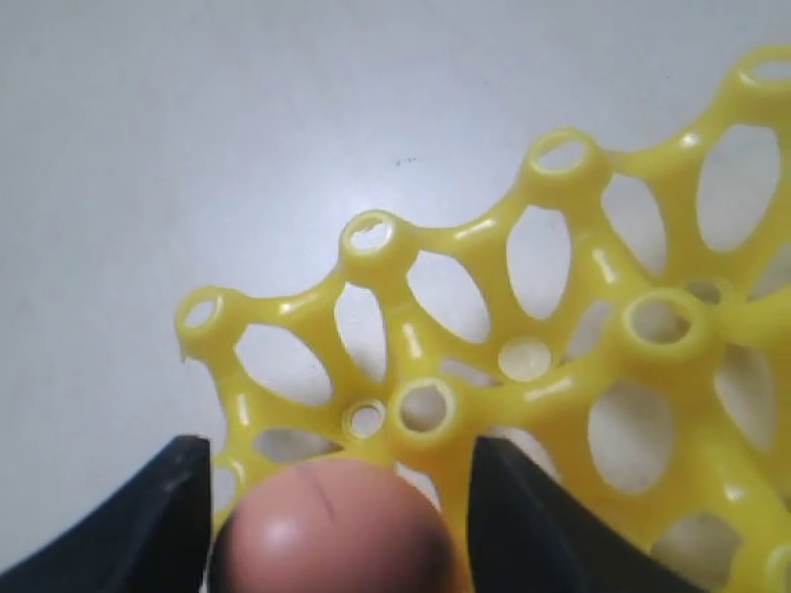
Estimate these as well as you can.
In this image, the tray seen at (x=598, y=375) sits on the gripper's right.
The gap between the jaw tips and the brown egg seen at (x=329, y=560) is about 2.2 centimeters.
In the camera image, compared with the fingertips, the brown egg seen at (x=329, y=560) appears lower.
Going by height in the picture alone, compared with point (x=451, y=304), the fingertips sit lower.
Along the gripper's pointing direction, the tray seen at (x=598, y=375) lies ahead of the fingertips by 2.6 centimeters.
